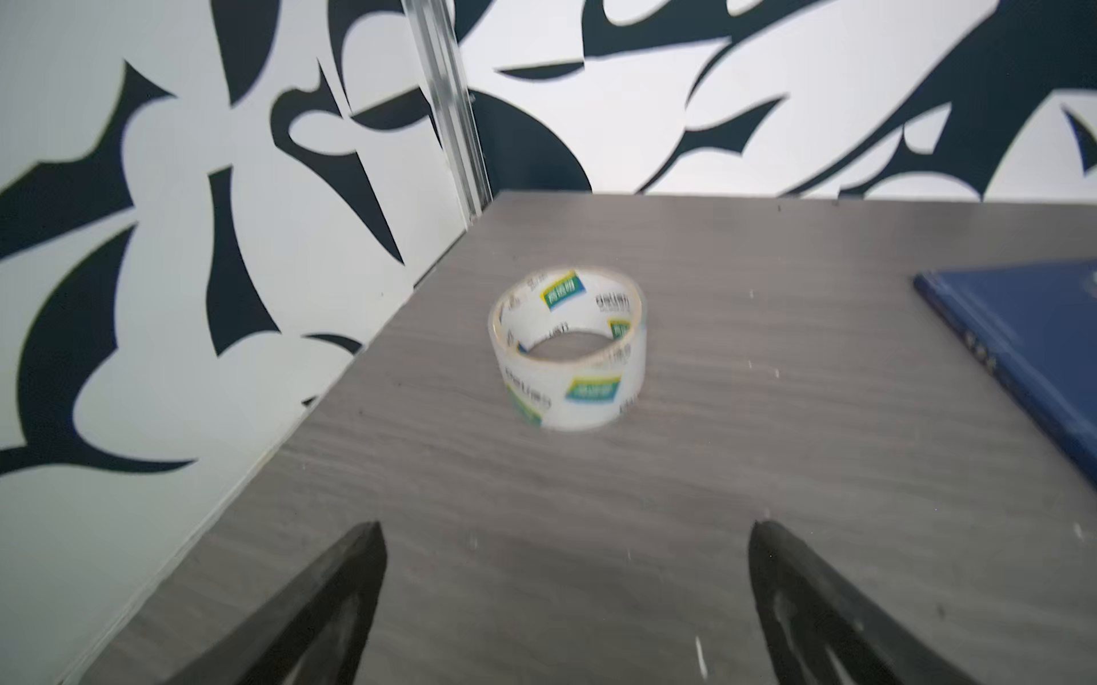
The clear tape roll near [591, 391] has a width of 3.1 inches.
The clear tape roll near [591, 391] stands 1.9 inches high.
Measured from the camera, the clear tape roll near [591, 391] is 7.7 inches away.
